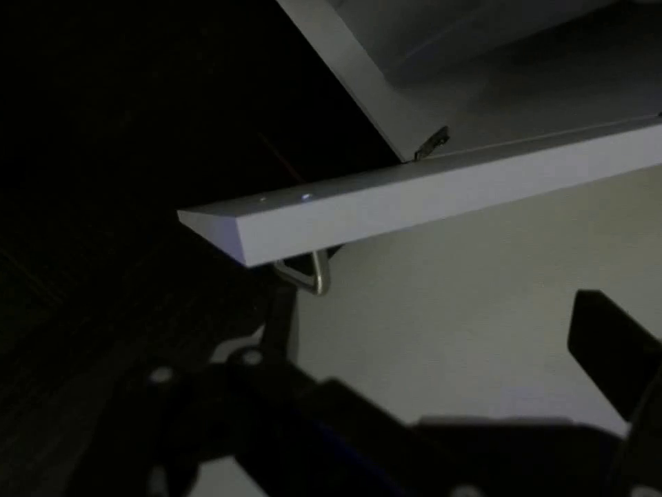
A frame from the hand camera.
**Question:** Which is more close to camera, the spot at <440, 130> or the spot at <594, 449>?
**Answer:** spot at <594, 449>

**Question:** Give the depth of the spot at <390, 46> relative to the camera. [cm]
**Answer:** 82.5

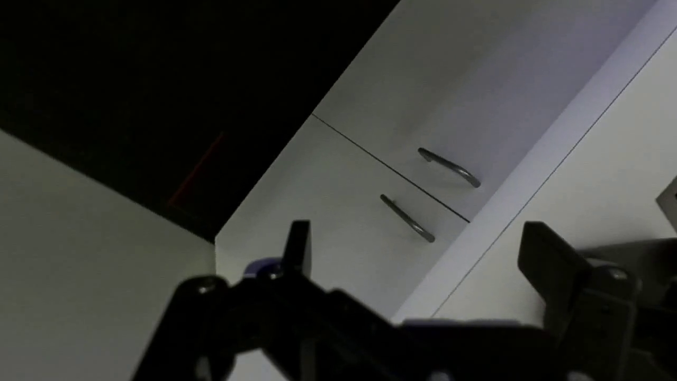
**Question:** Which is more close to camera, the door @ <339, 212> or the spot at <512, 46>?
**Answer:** spot at <512, 46>

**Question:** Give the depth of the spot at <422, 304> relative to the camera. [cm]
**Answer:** 37.0

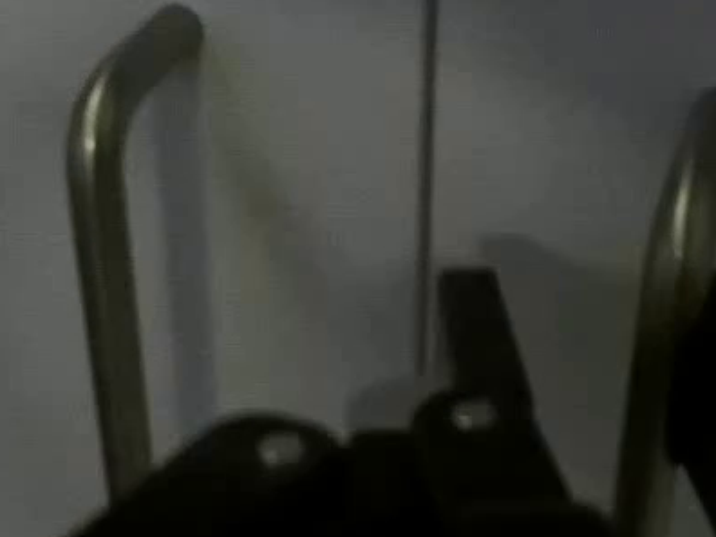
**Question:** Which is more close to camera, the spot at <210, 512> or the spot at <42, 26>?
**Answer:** spot at <210, 512>

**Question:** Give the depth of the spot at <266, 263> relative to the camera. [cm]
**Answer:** 23.0

